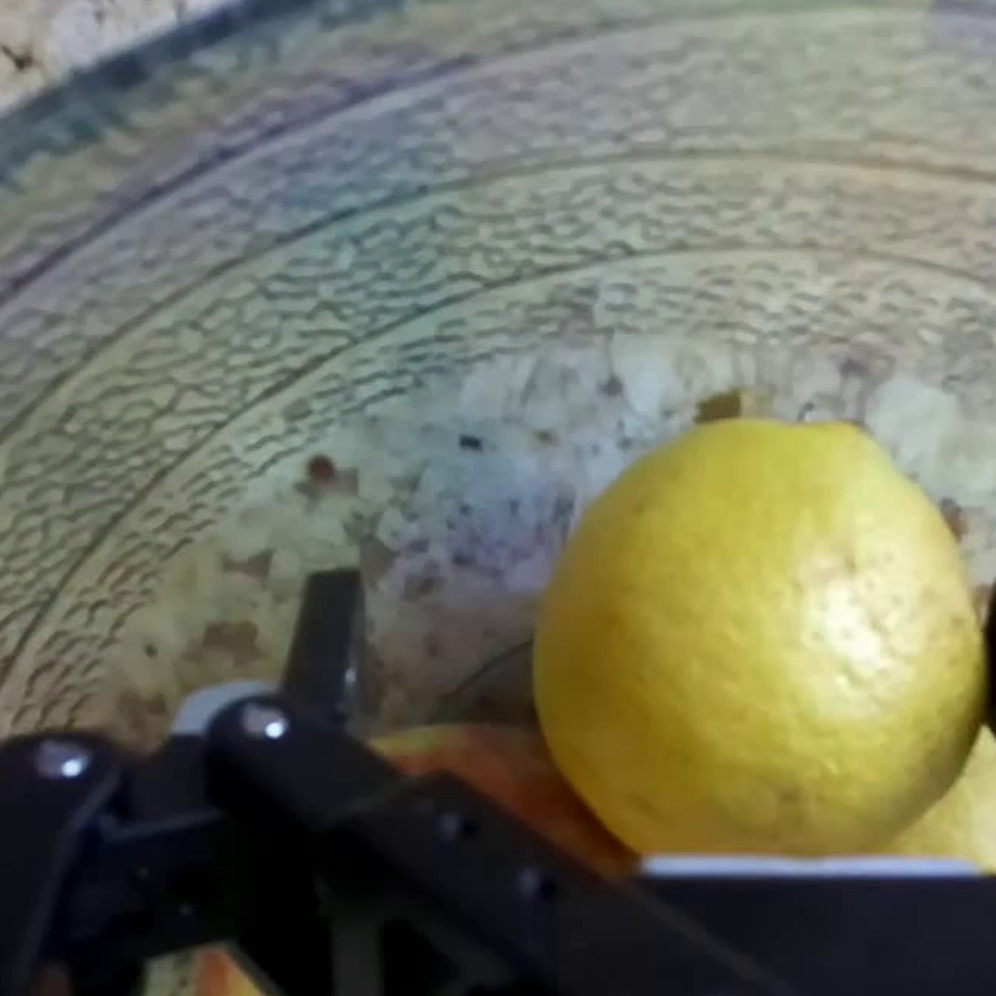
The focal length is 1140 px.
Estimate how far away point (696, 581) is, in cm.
14.2
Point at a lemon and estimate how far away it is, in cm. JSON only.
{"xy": [758, 634], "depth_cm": 13.8}
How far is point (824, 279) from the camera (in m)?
0.196
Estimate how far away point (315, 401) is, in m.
0.197
